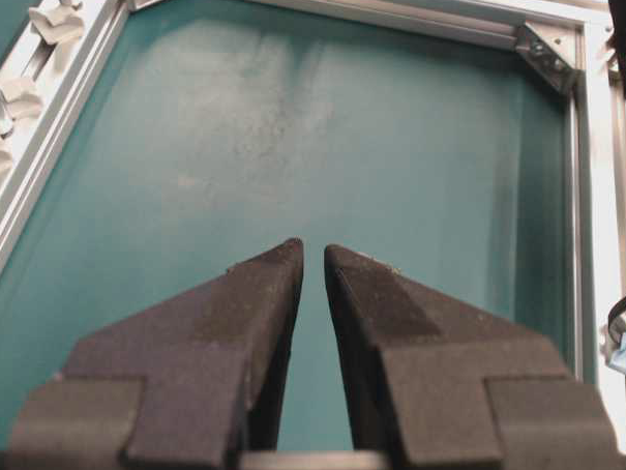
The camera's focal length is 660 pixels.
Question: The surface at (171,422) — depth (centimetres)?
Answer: Somewhere near 6.9 centimetres.

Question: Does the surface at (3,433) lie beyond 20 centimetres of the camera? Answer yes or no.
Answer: yes

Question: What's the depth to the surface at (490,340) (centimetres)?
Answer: Roughly 8.1 centimetres from the viewpoint.

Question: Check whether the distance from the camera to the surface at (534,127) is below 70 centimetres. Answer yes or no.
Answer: yes

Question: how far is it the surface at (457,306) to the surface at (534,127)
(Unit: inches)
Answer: ~10.4 inches

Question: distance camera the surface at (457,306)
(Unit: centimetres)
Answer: Looks like 9.6 centimetres.

